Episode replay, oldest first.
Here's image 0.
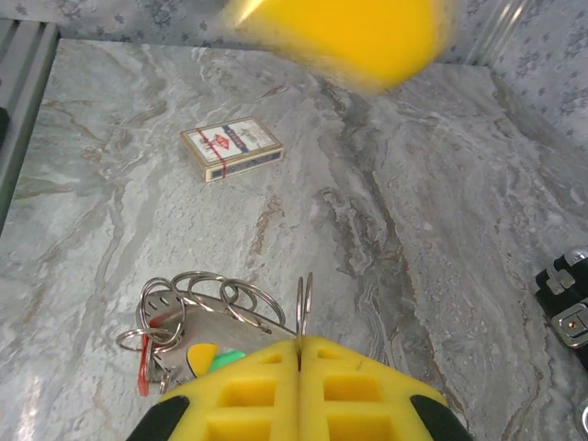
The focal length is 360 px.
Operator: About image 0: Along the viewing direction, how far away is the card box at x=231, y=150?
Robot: 0.351 meters.
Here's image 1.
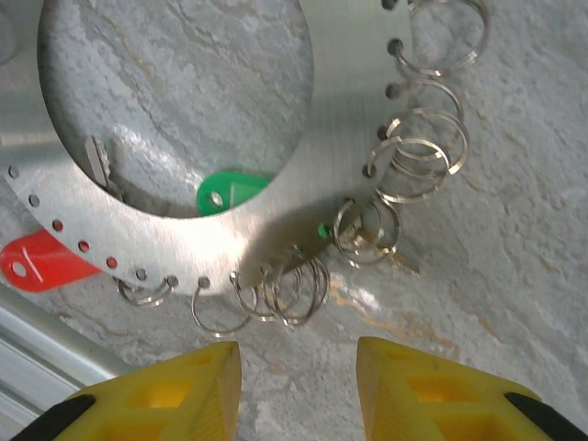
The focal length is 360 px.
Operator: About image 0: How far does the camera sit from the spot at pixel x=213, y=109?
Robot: 0.422 meters.
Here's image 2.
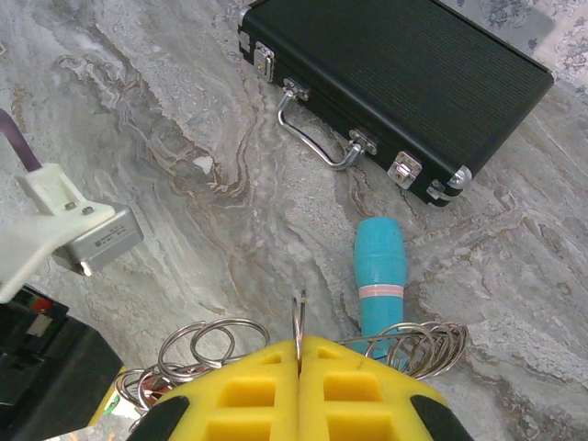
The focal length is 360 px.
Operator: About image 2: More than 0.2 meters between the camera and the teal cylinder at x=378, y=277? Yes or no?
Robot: Yes.
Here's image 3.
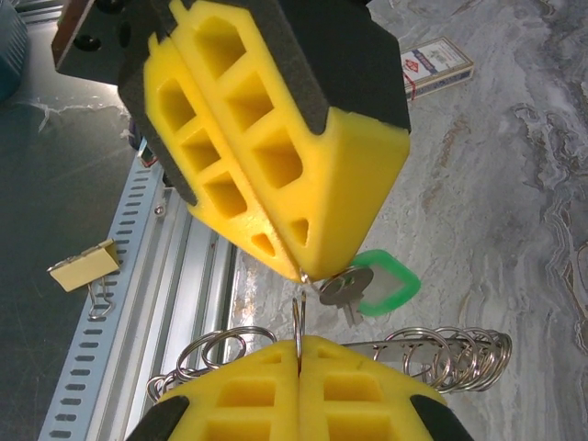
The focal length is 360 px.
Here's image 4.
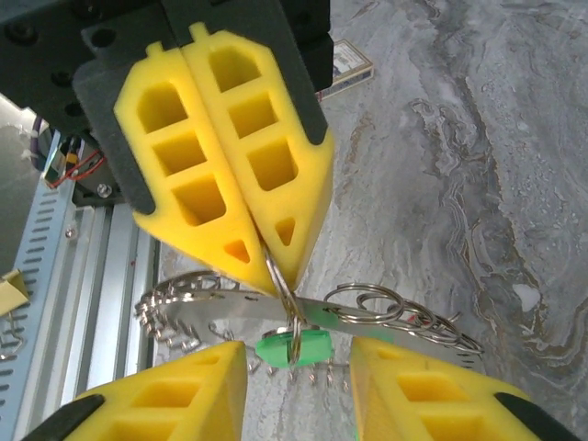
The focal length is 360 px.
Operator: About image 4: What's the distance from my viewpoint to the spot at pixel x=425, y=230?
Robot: 0.309 meters.
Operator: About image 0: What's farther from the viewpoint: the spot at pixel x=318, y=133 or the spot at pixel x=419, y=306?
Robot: The spot at pixel x=318, y=133.
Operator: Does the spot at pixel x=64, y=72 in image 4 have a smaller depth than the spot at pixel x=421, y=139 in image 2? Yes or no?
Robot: Yes.
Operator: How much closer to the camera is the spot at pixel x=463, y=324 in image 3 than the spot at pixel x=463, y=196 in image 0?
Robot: 0.142 meters.
